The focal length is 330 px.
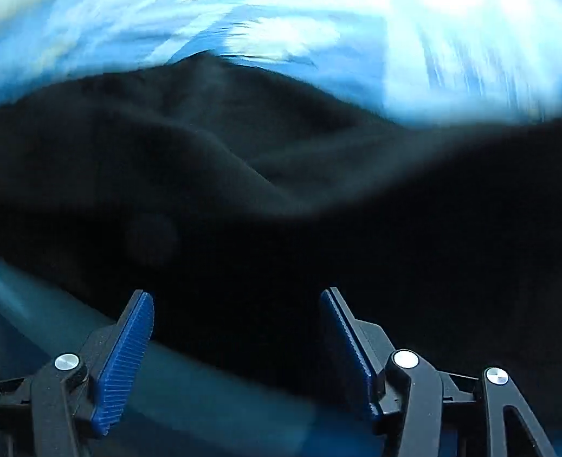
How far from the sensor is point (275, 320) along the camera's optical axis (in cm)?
14.3

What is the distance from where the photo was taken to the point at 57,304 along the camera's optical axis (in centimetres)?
15.2

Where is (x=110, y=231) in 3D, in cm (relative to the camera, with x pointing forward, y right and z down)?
(15.6, -8.7, 0.2)

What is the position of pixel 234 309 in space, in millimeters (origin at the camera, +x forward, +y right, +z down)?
(146, -20, 37)

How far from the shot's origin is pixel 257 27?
0.344 metres

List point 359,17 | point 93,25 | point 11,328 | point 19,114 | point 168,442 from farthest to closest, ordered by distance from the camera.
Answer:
point 93,25 → point 359,17 → point 19,114 → point 11,328 → point 168,442

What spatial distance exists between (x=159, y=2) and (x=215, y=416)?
63.3 cm

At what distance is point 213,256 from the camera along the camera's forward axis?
0.489 feet

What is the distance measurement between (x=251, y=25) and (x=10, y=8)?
1.020 m

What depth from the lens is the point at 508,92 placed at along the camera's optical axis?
251 mm

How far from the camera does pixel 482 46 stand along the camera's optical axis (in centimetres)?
31.4

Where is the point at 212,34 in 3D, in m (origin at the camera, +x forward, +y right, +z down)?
(0.340, -0.076, -0.229)

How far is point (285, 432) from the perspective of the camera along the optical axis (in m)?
0.118

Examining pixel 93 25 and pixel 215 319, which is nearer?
pixel 215 319

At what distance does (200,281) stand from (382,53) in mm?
281

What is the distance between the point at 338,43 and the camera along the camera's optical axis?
30.5cm

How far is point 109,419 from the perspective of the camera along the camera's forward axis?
61mm

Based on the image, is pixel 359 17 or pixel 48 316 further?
pixel 359 17

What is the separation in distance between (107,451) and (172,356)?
6.0 cm

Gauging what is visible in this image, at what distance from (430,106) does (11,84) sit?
0.566 m

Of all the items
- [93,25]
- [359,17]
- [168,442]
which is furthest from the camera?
[93,25]

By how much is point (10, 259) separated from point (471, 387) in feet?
0.824

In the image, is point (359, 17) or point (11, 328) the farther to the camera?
point (359, 17)
